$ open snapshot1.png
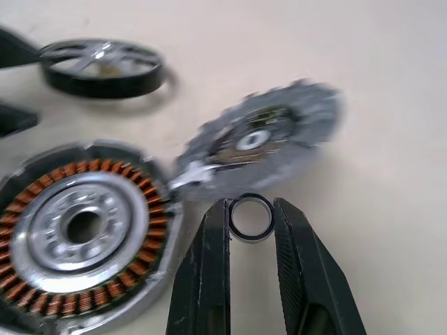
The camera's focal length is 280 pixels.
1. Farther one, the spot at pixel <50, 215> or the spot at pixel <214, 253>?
spot at pixel <50, 215>
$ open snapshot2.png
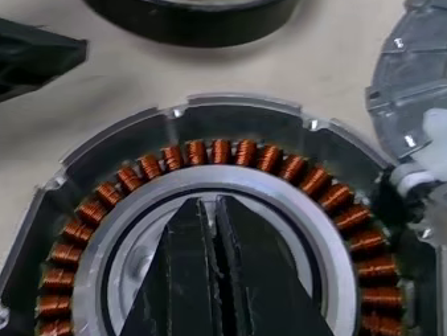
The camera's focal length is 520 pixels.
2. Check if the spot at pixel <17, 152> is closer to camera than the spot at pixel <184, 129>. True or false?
False.
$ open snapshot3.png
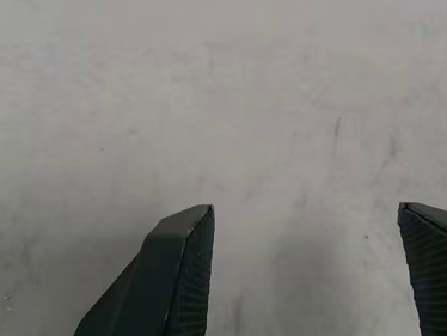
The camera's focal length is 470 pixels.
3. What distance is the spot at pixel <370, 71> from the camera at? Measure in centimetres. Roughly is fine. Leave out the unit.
18
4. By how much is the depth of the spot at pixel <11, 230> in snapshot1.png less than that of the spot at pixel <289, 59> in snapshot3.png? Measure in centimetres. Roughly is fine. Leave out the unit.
5
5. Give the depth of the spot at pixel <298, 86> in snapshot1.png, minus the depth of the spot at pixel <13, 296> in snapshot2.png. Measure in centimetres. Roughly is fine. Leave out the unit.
4
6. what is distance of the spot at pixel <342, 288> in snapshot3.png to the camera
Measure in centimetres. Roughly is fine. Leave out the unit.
13
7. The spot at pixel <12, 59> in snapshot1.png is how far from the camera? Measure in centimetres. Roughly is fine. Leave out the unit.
16
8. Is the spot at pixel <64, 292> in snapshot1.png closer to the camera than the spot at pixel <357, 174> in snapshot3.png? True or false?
True.
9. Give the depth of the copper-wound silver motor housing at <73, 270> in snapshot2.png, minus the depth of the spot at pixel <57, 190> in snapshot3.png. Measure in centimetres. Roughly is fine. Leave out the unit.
-3
